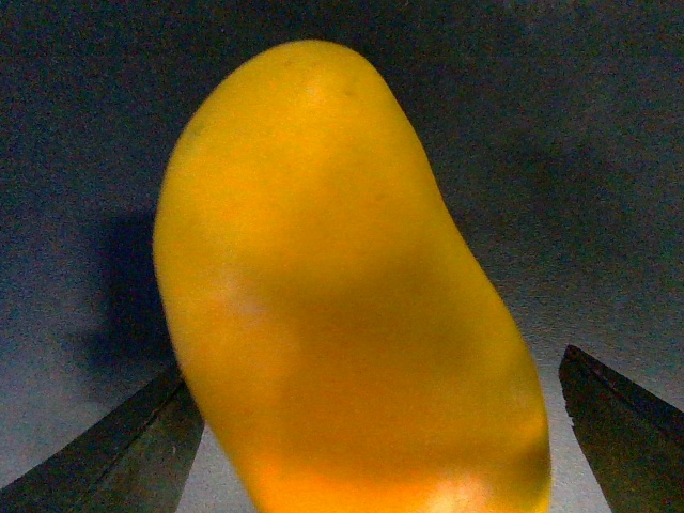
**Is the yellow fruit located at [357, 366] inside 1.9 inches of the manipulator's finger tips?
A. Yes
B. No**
A

